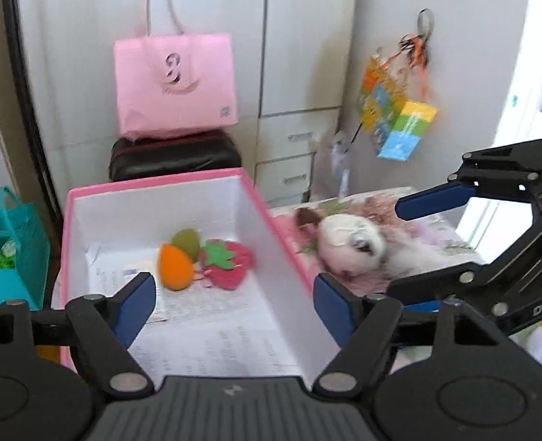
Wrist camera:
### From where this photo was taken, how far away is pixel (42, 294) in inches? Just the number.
34.2

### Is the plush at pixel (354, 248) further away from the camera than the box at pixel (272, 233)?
yes

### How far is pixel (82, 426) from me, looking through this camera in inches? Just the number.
1.8

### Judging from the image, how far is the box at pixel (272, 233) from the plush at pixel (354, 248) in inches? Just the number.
4.7

